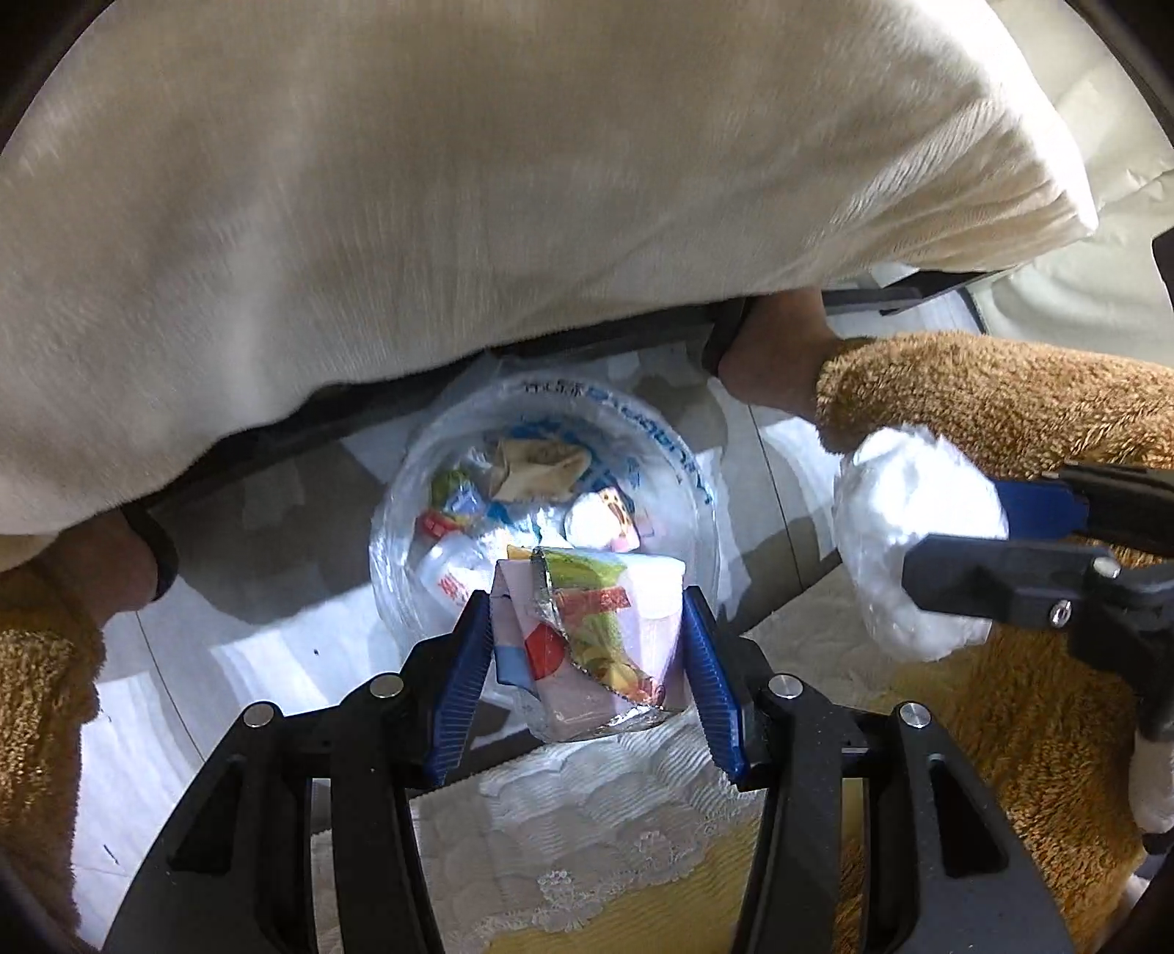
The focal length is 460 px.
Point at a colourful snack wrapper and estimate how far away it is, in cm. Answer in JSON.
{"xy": [585, 627], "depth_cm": 10.1}
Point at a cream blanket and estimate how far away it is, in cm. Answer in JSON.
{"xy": [250, 203], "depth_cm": 4.1}
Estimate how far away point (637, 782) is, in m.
0.26
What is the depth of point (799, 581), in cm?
55.8
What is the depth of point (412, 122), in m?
0.04
